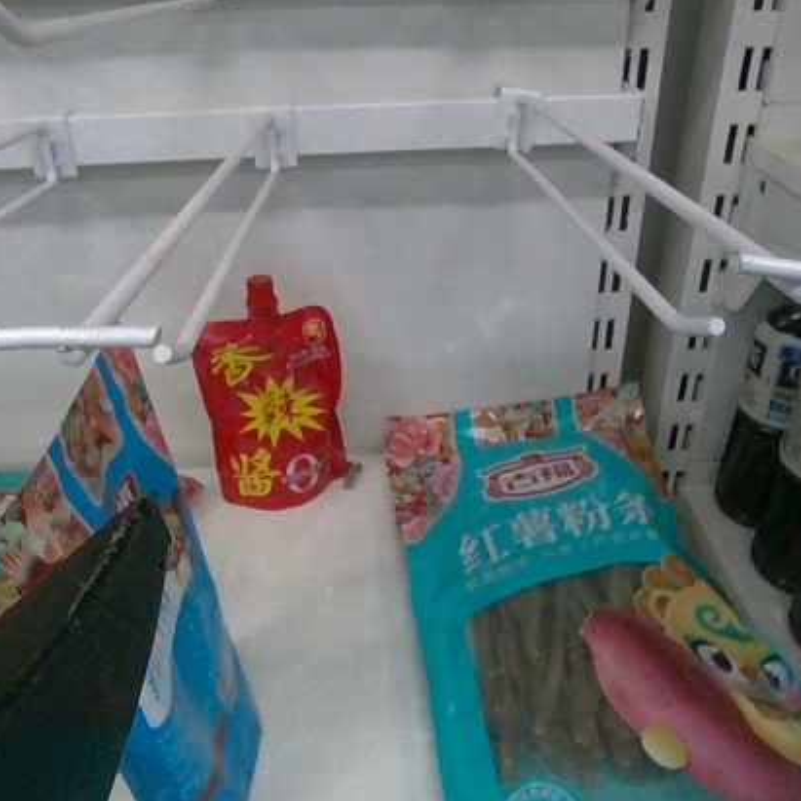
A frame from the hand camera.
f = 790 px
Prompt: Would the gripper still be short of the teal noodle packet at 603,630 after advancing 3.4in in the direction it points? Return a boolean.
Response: True

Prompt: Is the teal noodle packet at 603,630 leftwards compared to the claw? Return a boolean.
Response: False

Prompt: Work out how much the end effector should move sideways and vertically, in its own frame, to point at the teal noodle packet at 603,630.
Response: Right: 3.6in; down: 10.3in

